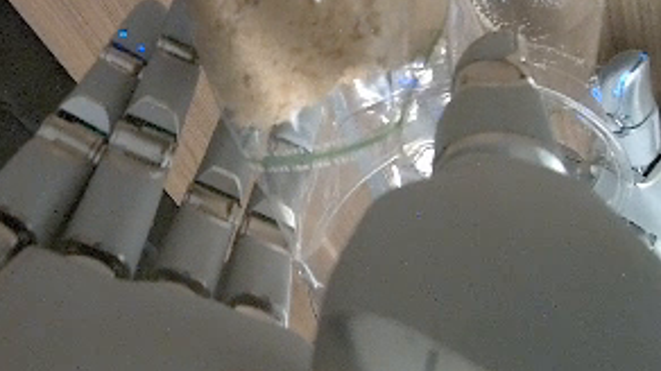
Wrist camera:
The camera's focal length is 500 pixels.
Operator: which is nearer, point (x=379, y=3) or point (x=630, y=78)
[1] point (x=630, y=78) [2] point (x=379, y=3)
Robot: [2]
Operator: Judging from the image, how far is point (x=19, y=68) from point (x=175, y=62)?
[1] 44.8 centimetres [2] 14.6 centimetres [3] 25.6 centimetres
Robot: [1]
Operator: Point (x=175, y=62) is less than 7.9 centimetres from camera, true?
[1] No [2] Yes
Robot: [1]
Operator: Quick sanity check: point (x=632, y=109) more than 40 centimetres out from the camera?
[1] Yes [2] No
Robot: [2]
